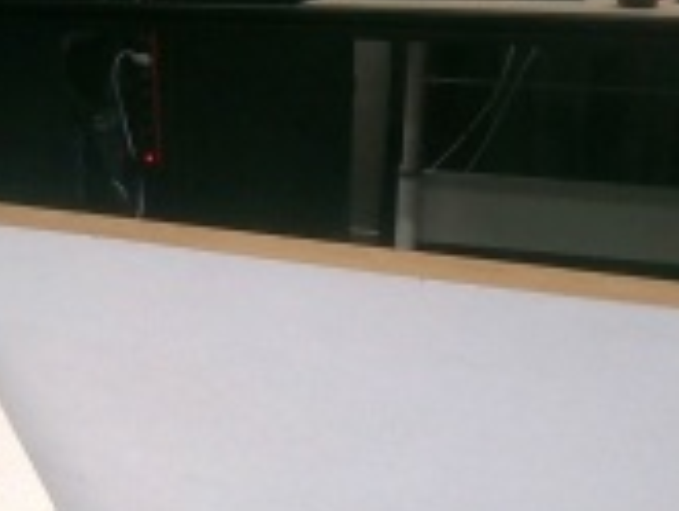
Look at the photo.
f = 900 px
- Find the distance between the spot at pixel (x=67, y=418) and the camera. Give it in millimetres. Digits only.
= 335
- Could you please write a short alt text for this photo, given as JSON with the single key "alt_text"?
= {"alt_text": "A pale surface with a tan edge in front of a dark area containing cables, a grey post and a small red light."}
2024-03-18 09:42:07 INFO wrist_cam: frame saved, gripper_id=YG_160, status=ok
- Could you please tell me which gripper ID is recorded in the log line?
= The gripper ID is YG_160.
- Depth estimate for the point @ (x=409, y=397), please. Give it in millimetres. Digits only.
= 367
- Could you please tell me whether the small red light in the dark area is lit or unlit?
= The small red light is lit.
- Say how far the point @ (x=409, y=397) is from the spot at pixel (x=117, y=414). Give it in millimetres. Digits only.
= 117
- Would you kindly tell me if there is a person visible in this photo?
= No, there is no person visible in the photo.
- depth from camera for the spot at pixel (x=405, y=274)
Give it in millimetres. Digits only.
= 539
